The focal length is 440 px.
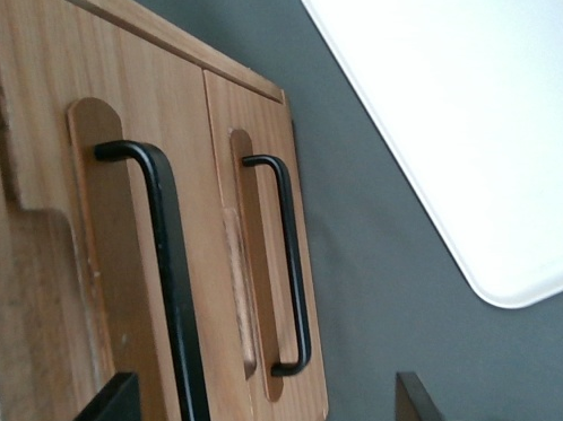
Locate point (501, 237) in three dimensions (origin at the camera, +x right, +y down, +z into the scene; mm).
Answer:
(198, 25, 386)

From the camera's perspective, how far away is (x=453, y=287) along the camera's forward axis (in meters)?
0.404

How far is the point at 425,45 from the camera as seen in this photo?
403 mm

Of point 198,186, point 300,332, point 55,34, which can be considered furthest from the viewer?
point 300,332

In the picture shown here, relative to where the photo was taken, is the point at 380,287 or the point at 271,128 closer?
the point at 271,128

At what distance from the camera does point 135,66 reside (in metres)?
0.219

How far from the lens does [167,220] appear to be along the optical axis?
0.182 metres

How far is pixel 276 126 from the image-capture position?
0.406 metres

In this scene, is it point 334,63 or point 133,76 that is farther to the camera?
point 334,63

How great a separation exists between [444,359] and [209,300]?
0.885 feet

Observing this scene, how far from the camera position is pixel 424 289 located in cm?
41.5

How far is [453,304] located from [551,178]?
14.0 cm

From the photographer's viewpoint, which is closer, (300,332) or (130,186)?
(130,186)

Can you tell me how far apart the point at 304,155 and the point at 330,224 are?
76 millimetres

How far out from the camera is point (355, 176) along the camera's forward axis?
1.427 feet

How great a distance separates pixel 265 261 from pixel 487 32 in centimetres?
28.0

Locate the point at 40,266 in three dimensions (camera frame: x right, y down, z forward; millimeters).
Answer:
(-83, 20, 150)

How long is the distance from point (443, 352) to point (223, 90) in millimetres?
314

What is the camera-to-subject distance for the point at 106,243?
180 mm

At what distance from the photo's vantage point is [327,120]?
44.3 centimetres

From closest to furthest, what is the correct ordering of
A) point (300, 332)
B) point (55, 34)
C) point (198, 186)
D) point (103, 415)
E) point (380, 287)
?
point (103, 415)
point (55, 34)
point (198, 186)
point (300, 332)
point (380, 287)

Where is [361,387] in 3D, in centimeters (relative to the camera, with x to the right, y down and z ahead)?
(8.3, 18.6, 44.4)

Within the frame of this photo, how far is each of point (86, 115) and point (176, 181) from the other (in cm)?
6.7
